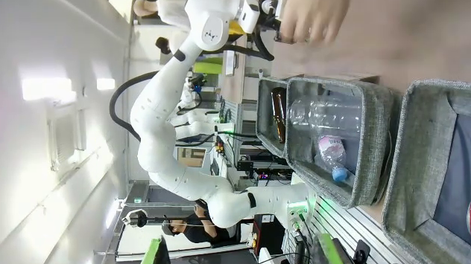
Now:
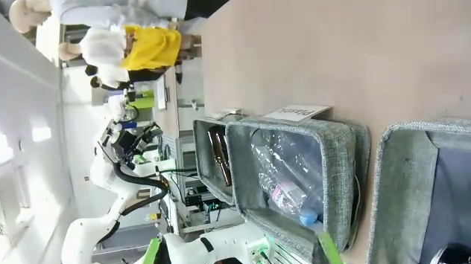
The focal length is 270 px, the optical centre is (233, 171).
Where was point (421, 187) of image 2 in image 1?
[441, 146]
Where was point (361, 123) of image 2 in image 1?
[400, 91]
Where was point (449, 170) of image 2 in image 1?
[465, 135]
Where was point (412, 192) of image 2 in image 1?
[433, 150]
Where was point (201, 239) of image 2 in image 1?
[248, 193]
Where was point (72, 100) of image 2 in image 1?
[140, 57]
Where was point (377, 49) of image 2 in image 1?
[419, 30]
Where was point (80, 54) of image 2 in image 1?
[155, 12]
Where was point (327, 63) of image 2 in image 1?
[379, 39]
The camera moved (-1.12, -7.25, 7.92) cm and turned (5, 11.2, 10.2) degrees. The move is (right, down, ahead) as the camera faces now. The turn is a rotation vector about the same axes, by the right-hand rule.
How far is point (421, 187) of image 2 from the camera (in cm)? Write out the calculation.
Same point in image 1: (441, 146)
Lens distortion: too large to triangulate
Depth by eye ≈ 28.4 cm
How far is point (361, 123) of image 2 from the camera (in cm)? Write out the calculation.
Same point in image 1: (400, 91)
Lens distortion: too large to triangulate
Depth by eye ≈ 37.7 cm
